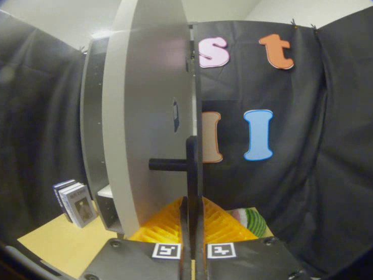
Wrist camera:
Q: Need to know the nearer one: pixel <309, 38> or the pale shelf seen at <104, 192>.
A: the pale shelf seen at <104, 192>
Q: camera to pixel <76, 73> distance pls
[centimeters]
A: 97.5 cm
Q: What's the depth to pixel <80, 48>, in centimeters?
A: 95.2 cm
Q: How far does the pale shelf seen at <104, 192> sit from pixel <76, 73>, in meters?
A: 1.074 m
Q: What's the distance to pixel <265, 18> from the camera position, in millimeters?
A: 1122 mm
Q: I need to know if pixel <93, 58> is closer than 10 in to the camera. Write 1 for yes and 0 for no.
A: 0
